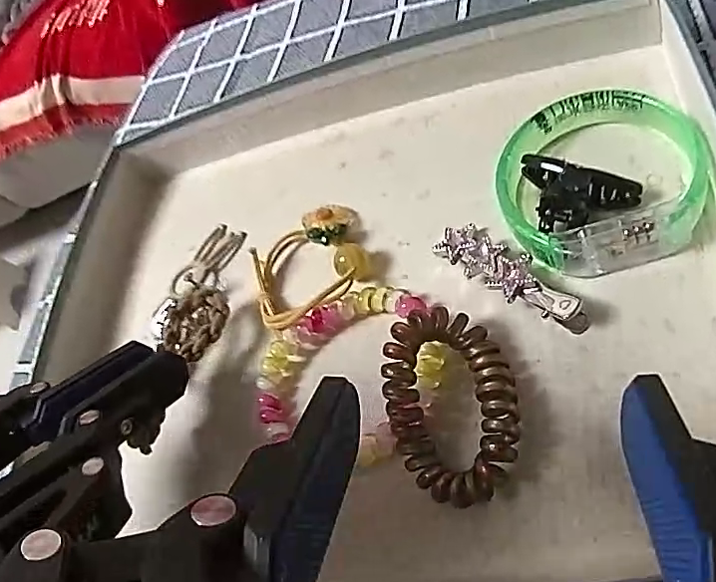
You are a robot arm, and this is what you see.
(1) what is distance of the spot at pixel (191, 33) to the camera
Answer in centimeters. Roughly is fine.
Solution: 43 cm
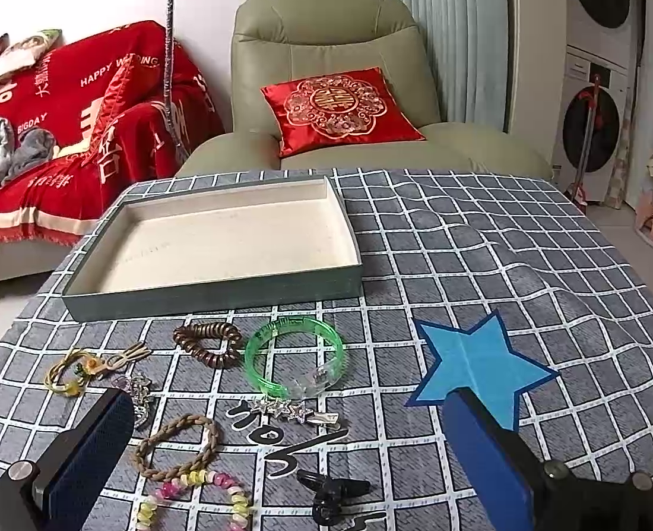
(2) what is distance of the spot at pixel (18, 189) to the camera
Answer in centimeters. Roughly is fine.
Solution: 93 cm
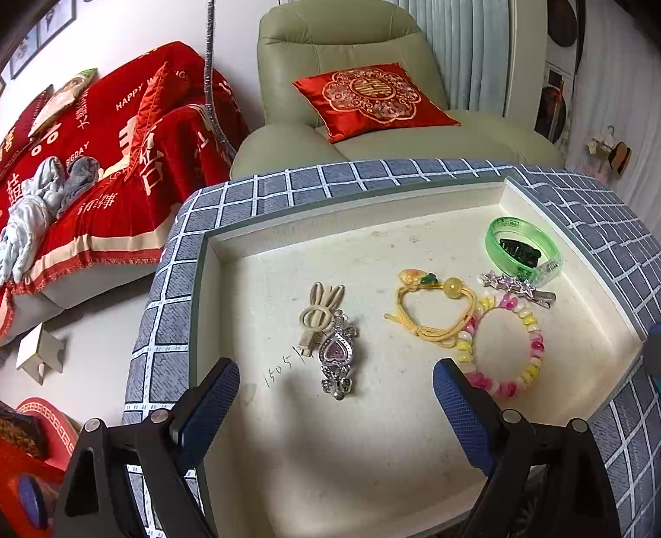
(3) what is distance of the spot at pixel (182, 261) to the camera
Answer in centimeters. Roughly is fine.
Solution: 21 cm
